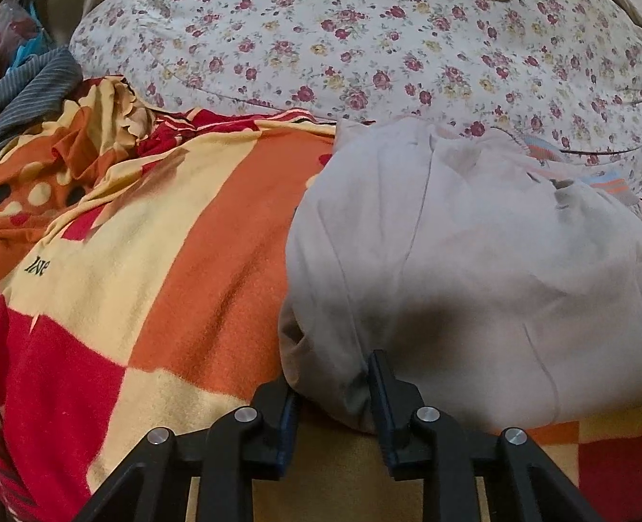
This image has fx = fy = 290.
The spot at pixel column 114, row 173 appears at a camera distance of twenty-four centimetres.
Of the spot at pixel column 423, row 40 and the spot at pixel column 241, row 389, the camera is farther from the spot at pixel column 423, row 40.
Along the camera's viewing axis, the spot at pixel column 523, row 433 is six centimetres out.
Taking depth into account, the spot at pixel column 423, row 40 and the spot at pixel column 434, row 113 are thirteen centimetres apart.
